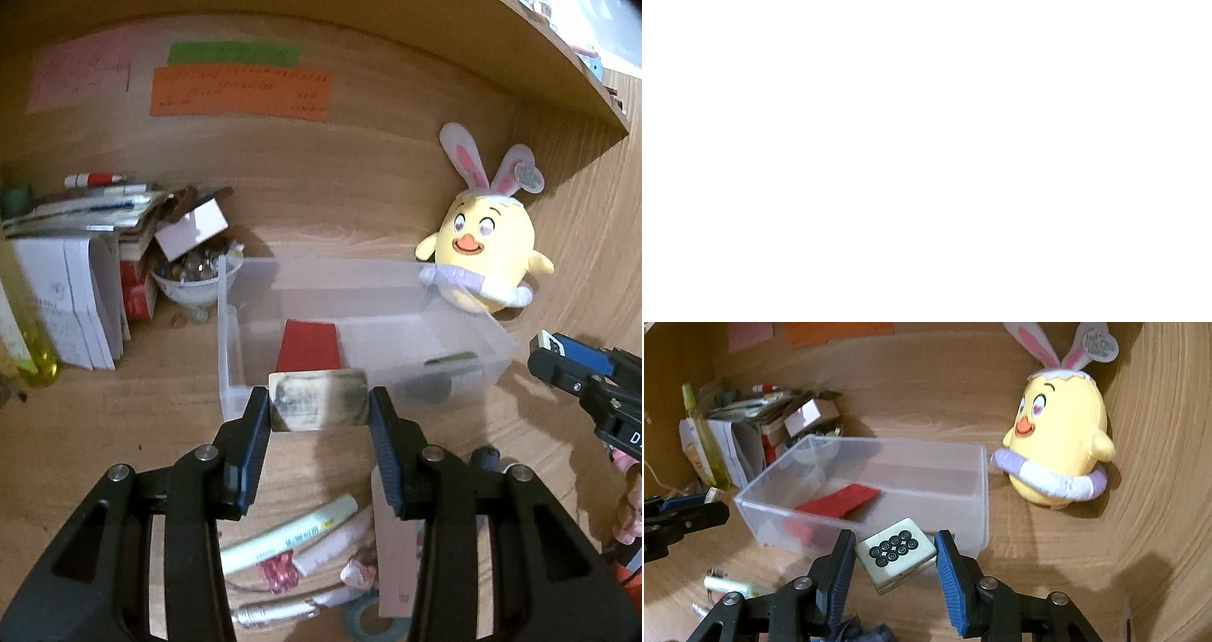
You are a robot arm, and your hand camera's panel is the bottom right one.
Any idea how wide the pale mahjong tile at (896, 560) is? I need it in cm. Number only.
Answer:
3.4
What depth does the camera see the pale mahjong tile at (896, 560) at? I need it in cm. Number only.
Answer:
10.9
